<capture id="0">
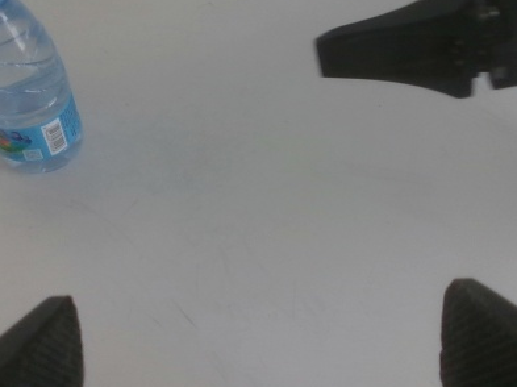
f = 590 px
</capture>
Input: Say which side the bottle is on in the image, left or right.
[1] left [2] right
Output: [1] left
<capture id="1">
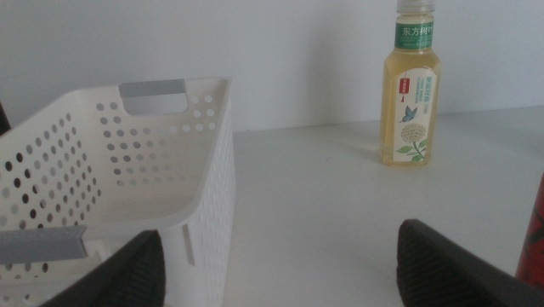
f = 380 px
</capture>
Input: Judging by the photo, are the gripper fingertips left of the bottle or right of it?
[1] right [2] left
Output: [2] left
